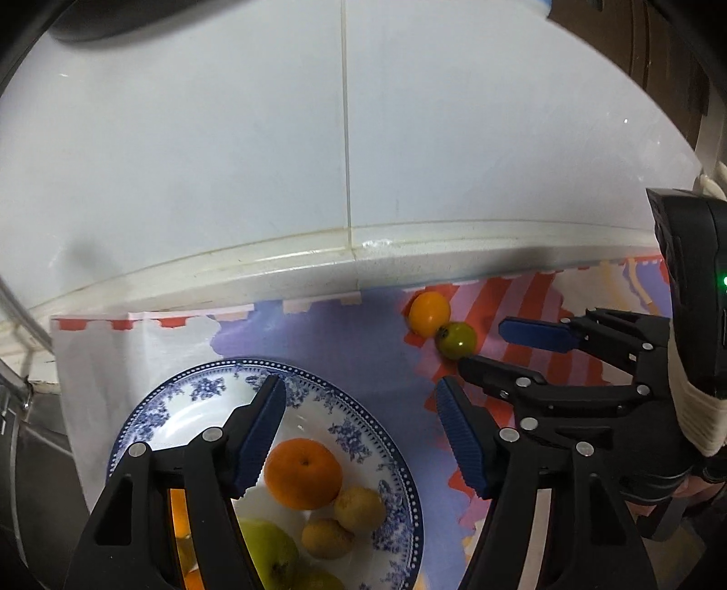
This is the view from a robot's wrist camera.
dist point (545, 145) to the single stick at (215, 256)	no single stick in view
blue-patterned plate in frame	yes
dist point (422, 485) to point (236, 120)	243 mm
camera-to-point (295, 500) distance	113 mm
